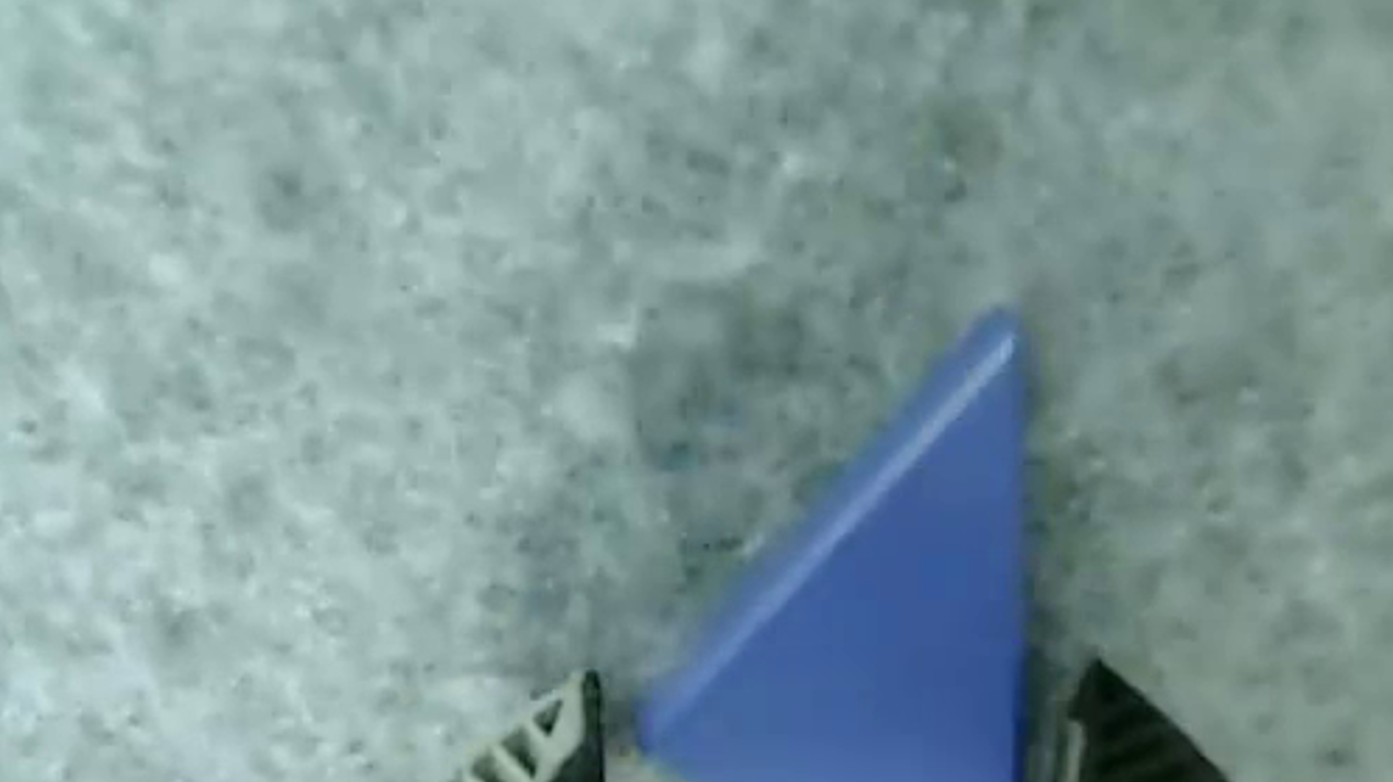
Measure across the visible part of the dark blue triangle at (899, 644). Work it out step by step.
Physical size ≈ 3.0 cm
Edge pixels: (695, 640), (1031, 647)
Size in the image = √((1031 − 695)² + (647 − 640)²) = 336 px
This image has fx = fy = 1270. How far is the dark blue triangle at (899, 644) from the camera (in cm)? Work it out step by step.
Depth = focal length × physical size / size in the image = 1270 × 3.0 / 336 = 11.3 cm
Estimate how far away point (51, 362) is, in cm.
11.1
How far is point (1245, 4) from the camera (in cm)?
9.8
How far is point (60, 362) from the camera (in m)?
0.111
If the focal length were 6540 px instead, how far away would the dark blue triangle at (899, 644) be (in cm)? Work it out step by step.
Depth = focal length × physical size / size in the image = 6540 × 3.0 / 336 = 58.4 cm
